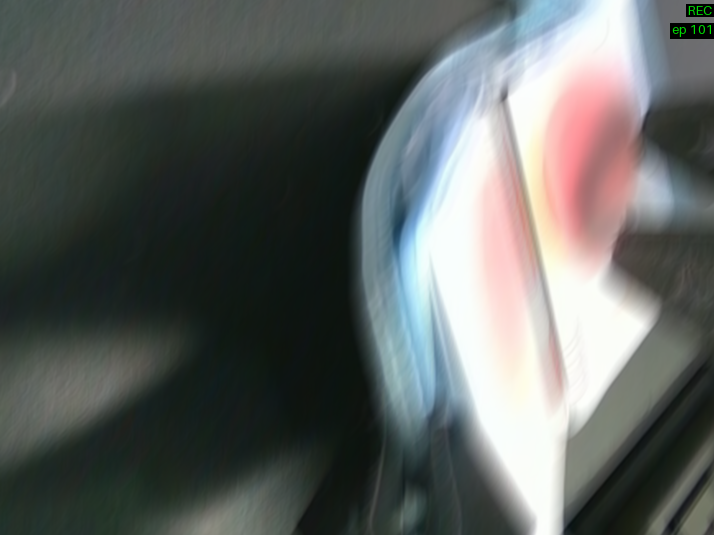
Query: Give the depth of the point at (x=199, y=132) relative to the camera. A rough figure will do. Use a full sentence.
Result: The camera is separated from the point at (x=199, y=132) by 10 centimeters.
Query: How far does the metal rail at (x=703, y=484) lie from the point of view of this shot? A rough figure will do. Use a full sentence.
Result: Judging by eye, the metal rail at (x=703, y=484) is 26 centimeters from the camera.
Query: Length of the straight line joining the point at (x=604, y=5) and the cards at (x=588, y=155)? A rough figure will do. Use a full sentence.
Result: The point at (x=604, y=5) and the cards at (x=588, y=155) sit about 4 centimeters from each other.
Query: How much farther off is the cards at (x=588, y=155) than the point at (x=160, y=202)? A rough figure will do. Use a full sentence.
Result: The front-to-back separation from the point at (x=160, y=202) back to the cards at (x=588, y=155) is 5 centimeters.
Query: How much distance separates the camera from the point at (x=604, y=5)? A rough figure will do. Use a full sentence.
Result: Along the camera's viewing axis, the point at (x=604, y=5) is 15 centimeters out.
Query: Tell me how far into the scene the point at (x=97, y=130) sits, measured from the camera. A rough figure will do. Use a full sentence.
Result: The distance from the camera to the point at (x=97, y=130) comes out to 9 centimeters.
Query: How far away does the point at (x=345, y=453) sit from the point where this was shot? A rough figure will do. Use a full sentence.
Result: The depth of the point at (x=345, y=453) is 8 centimeters.
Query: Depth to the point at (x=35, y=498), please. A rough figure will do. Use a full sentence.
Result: The point at (x=35, y=498) appears at a camera distance of 10 centimeters.
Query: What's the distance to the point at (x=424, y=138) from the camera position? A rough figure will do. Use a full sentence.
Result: Relative to the camera, the point at (x=424, y=138) sits at a depth of 11 centimeters.
